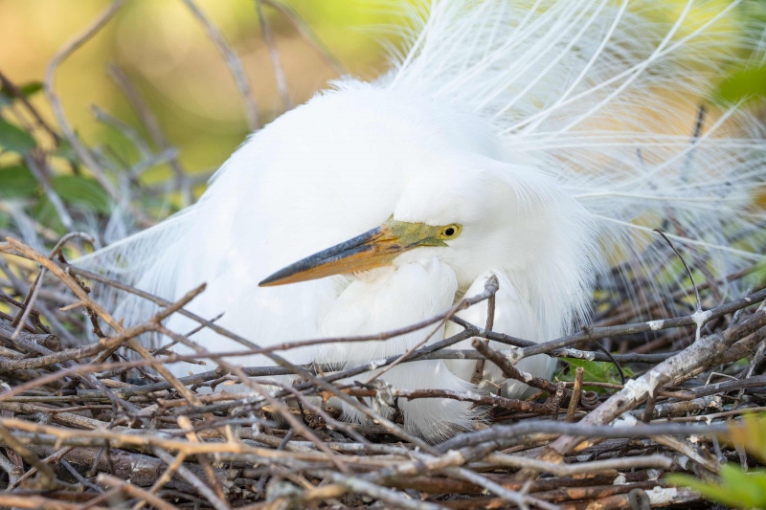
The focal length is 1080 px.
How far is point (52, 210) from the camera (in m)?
0.984
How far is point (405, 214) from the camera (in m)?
0.698
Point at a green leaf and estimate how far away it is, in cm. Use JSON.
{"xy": [596, 372], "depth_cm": 75.3}
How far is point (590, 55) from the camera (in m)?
0.841
